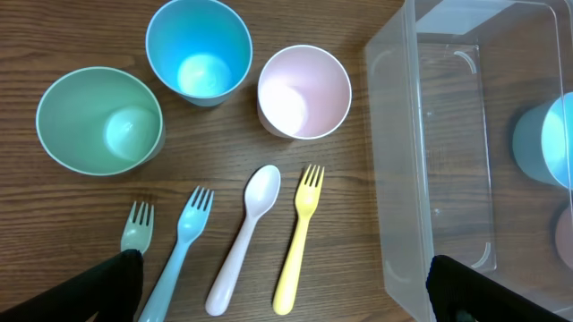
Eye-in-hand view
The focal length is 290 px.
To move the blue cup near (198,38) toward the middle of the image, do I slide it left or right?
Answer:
right
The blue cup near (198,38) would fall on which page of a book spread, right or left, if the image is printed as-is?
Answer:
left
